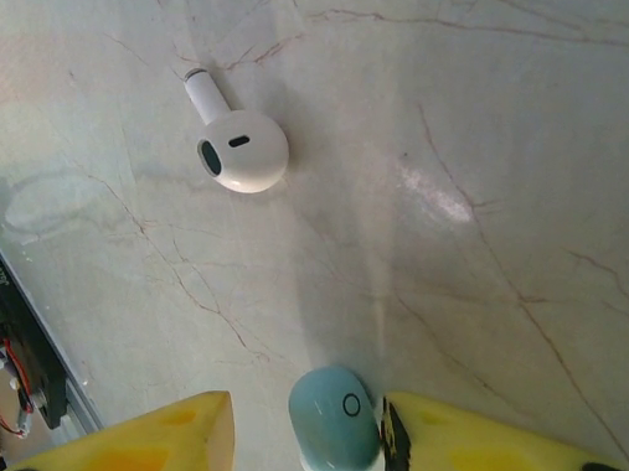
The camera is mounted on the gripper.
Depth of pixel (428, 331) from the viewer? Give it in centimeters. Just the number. 8.2
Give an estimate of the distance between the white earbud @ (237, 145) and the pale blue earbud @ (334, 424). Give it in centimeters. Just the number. 5.4
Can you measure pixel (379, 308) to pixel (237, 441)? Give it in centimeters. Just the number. 8.2
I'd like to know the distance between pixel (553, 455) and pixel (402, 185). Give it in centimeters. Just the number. 4.3
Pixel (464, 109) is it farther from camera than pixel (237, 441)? no
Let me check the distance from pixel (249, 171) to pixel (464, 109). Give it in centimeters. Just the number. 3.7
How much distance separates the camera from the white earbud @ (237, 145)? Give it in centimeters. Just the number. 8.4
